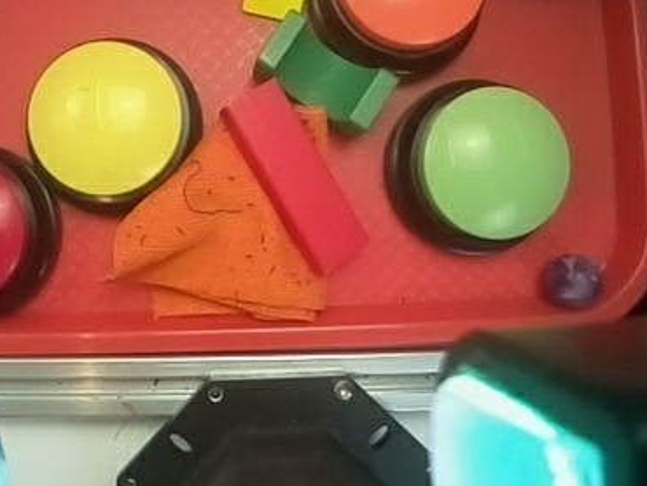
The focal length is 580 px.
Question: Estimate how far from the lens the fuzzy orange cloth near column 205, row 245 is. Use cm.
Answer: I'd estimate 27 cm.

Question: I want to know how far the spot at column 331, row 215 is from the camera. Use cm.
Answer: It's about 28 cm away.

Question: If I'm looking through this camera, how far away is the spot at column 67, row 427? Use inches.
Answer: About 11 in.

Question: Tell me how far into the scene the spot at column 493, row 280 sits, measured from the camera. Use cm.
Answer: About 31 cm from the camera.

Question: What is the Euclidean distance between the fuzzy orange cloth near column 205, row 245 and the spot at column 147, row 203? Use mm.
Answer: Around 35 mm.

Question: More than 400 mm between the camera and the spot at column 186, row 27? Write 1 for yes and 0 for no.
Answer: 0

